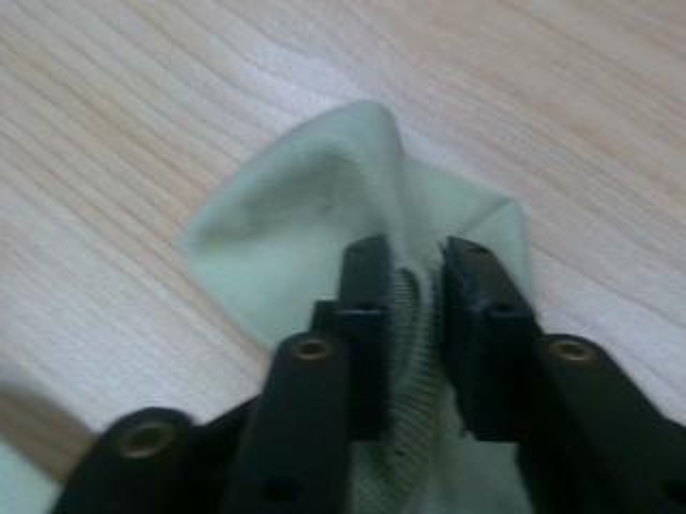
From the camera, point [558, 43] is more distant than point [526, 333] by 6.3 cm.
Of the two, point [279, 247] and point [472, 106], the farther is point [472, 106].
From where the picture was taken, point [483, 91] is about 13.2 cm away.
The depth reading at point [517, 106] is 13.1 cm.
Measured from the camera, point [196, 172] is 12.8 cm away.
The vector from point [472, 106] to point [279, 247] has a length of 7.1 cm.
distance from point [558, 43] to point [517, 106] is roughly 2.6 cm
